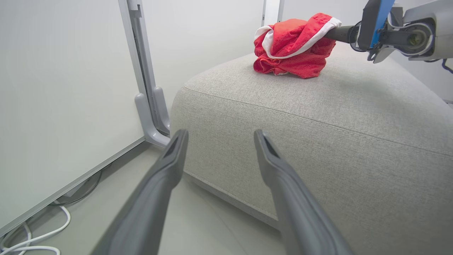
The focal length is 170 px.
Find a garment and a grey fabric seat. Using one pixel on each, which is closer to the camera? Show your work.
Garment: at (293, 48), depth: about 30.0 cm
Grey fabric seat: at (357, 123), depth: about 23.6 cm
Comparison: 23.6 < 30.0
Closer to the camera: grey fabric seat
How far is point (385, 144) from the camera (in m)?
0.216
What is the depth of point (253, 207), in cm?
36.5
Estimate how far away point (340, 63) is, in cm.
40.8
